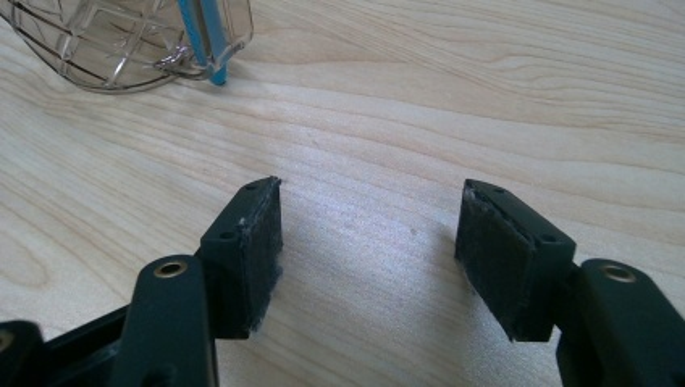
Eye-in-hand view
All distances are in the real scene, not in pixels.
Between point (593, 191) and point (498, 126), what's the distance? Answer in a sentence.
Going straight from point (593, 191) to point (498, 126) covers 39 millimeters.
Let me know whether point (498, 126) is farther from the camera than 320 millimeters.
No.
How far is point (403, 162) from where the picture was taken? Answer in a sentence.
Point (403, 162) is at a depth of 123 millimeters.
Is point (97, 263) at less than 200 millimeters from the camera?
Yes.
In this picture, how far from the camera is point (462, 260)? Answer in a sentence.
Point (462, 260) lies at roughly 104 millimeters from the camera.
